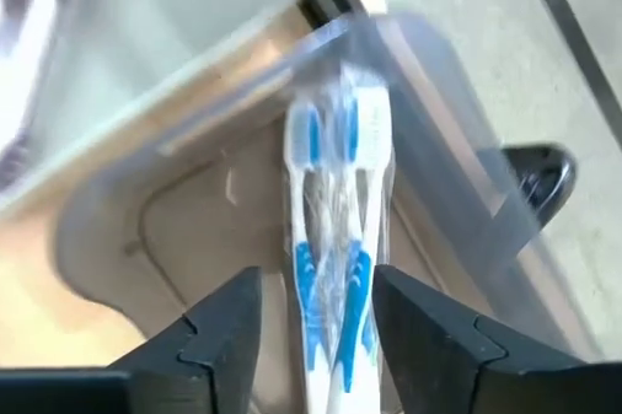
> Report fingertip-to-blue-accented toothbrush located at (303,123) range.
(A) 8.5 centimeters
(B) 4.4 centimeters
A
